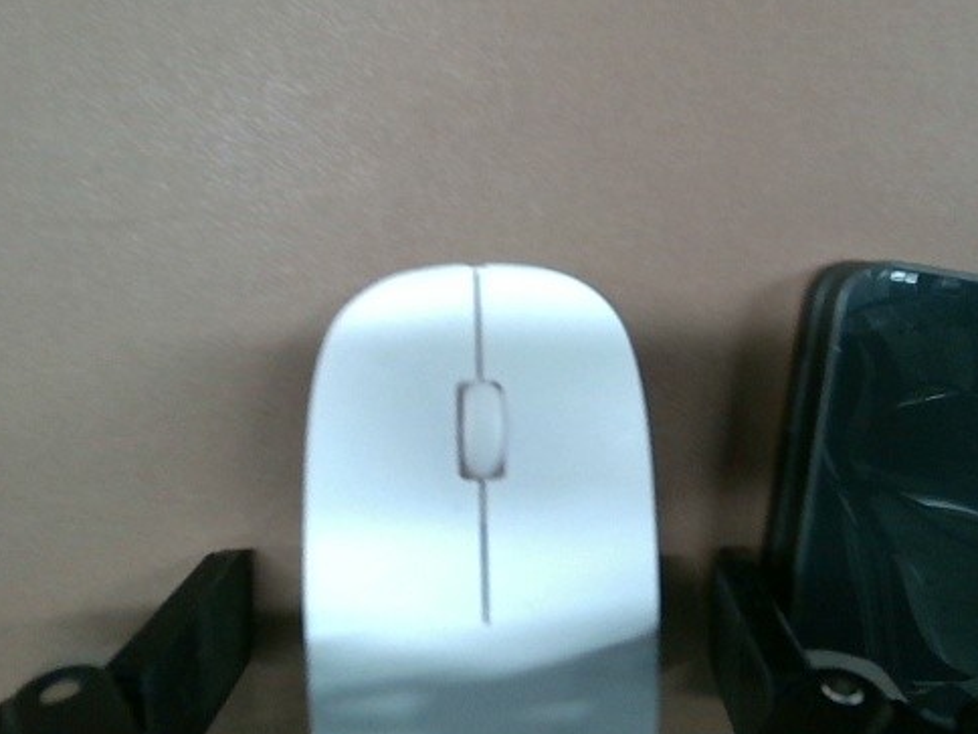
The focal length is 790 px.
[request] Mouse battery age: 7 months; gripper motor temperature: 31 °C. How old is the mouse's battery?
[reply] 7 months
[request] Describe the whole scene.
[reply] A white computer mouse with a scroll wheel lies on a plain brown surface, between the two black fingers of a gripper. On the right, partly out of view, is a dark, glossy object with rounded corners.
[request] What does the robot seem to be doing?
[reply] Probably reaching to grasp a computer mouse.
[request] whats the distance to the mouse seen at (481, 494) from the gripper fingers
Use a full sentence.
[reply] The mouse seen at (481, 494) lies roughly 47 mm from the fingertips.
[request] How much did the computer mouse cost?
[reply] I can't tell its price from the photo.
